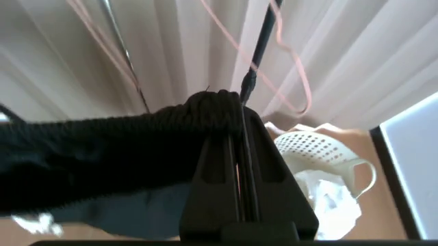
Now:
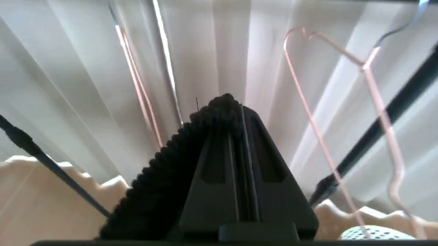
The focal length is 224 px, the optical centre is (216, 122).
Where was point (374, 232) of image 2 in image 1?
[302, 139]
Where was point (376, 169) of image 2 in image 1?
[303, 86]
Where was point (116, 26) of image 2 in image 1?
out of view
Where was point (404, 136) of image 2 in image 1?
[320, 51]
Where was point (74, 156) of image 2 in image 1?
[12, 103]
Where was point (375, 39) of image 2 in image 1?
out of view
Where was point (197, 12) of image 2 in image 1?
out of view
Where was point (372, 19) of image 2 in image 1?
out of view
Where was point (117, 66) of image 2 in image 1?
out of view
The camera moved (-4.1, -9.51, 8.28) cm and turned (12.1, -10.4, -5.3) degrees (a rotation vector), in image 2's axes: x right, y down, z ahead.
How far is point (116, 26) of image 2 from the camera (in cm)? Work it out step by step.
In image 1: out of view, so can't triangulate
Depth by eye: about 51.0 cm
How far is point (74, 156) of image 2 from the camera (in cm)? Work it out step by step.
In image 1: (12, 103)
Lens distortion: small
Corrected for the turn = (12, 103) rotated by (-12.1, 10.4, 5.3) degrees = (77, 135)
Shift in y = 135 - 156 = -21 px
Pixels from centre = 135 - 122 = 13 px
Depth = (focal length * move down - pixels from centre * move ahead) / shift = (224 * (-9.51) - 13 * 8.28) / (-21) = (-2130.24 - 107.64) / (-21) = -2237.88 / (-21) = 106.6 cm
